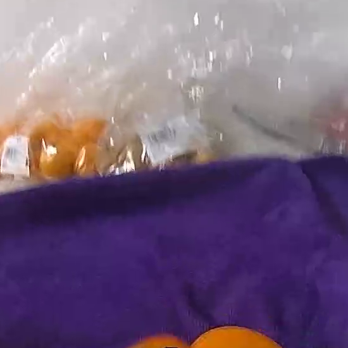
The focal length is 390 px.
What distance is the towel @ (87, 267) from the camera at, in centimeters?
23.6 cm.
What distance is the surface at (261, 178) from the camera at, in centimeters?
25.0 cm.
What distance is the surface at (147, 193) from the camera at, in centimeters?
26.7 cm.
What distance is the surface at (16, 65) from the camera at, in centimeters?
36.1 cm.
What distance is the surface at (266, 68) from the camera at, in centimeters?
25.8 cm.
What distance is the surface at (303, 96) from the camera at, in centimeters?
26.5 cm.
